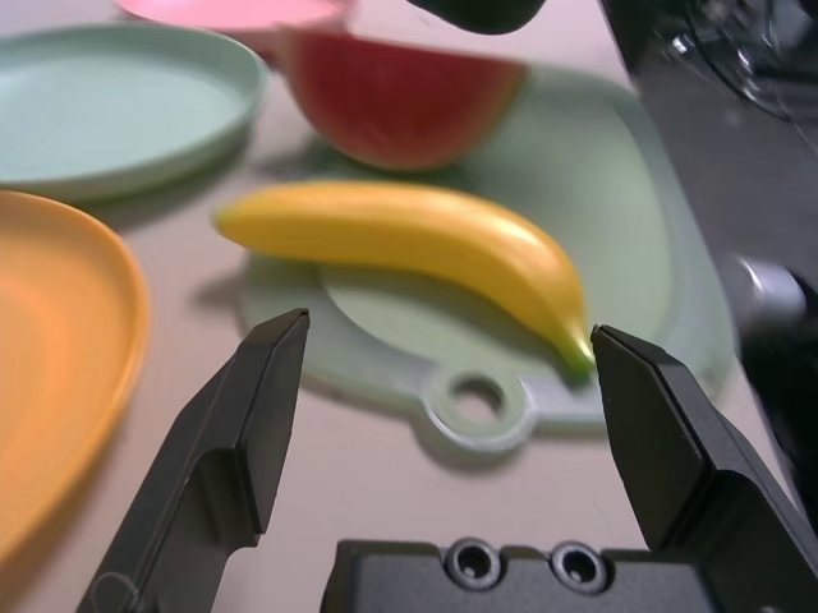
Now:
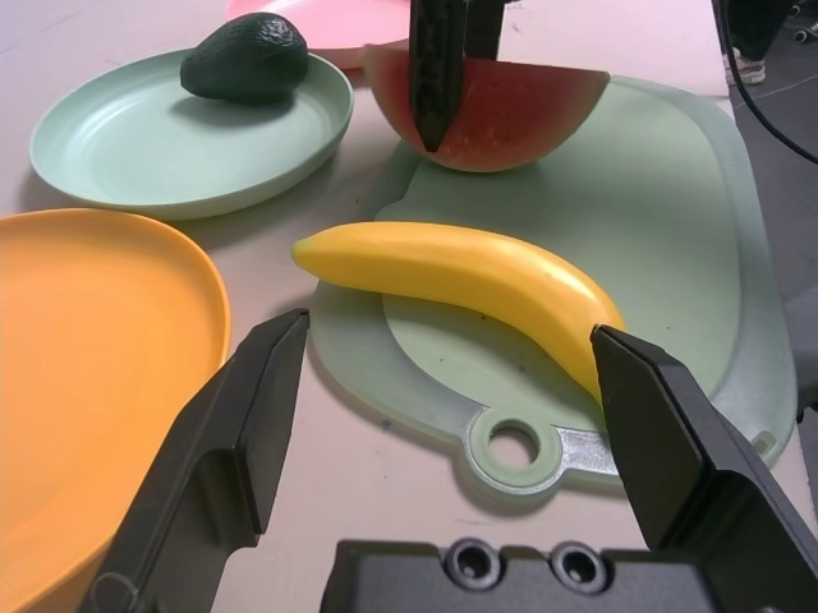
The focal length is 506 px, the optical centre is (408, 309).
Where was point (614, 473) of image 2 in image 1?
[581, 418]
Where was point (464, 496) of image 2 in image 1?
[429, 458]
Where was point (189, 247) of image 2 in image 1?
[93, 225]
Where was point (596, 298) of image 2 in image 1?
[543, 245]
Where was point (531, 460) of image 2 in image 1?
[494, 413]
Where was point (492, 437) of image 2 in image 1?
[453, 395]
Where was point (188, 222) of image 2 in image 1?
[86, 202]
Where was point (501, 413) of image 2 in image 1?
[459, 369]
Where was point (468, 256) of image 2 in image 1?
[409, 211]
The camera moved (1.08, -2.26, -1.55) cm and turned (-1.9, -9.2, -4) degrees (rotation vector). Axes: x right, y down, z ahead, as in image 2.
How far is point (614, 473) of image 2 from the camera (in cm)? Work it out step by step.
In image 1: (581, 418)
Lens distortion: small
With the camera's turn undone = (581, 418) rotated by (1.9, 9.2, 4) degrees = (668, 423)
Disparity in x = 668 − 614 = 54 px
Pixels from centre = 668 − 408 = 260 px
Depth = (focal length × move right − pixels from centre × move ahead) ÷ disparity = (506 × 1.08 − 260 × (-1.55)) ÷ 54 = (546.48 − (-403)) ÷ 54 = 949.48 ÷ 54 = 17.6 cm
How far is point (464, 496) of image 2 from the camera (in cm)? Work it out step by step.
In image 1: (429, 458)
Lens distortion: small
With the camera's turn undone = (429, 458) rotated by (1.9, 9.2, 4) degrees = (501, 446)
Disparity in y = 446 − 496 = -50 px
Pixels from centre = 446 − 309 = 137 px
Depth = (focal length × move down − pixels from centre × move ahead) ÷ disparity = (506 × (-2.26) − 137 × (-1.55)) ÷ (-50) = (-1143.56 − (-212.35)) ÷ (-50) = -931.21 ÷ (-50) = 18.6 cm
